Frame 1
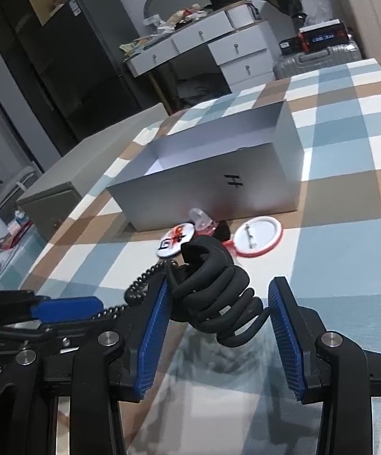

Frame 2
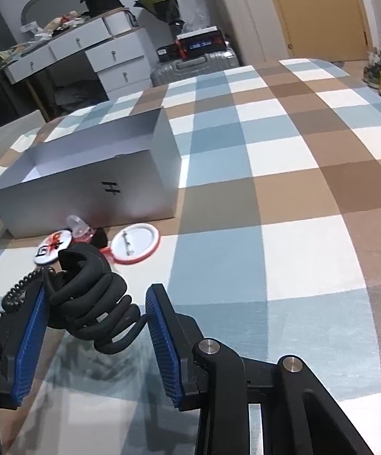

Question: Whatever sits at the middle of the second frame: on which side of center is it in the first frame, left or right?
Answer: right

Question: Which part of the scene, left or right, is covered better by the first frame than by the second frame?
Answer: left

